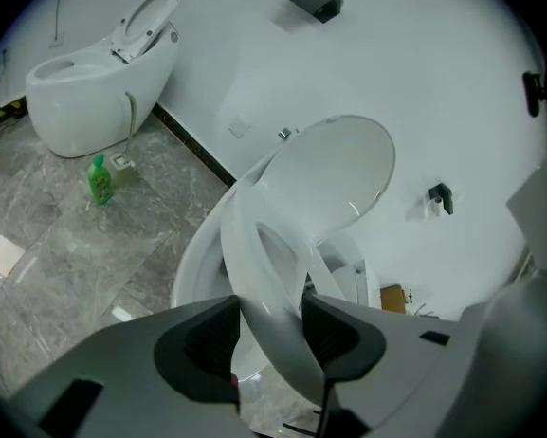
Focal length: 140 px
> The spot at pixel x=158, y=148 — depth? (Unit: cm) Digits only.
66.8
> Is the camera closer to the spot at pixel x=381, y=235 than to the spot at pixel x=342, y=201? True or false?
False
> What's the distance to the spot at pixel x=147, y=249 from the camera position? (Unit: cm) Digits only.
45.6
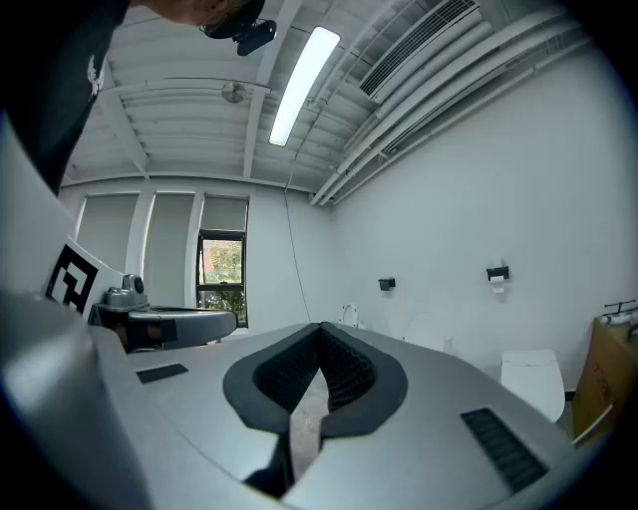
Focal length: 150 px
> The spot at pixel x=400, y=203 — depth? (Unit: cm) Digits only.
155.7
> Is the camera closer to the spot at pixel x=373, y=271 than to the spot at pixel x=400, y=161? True or false?
False
> What's the distance to the spot at pixel x=235, y=278 from the camera position? (Unit: cm) Digits only.
218.8
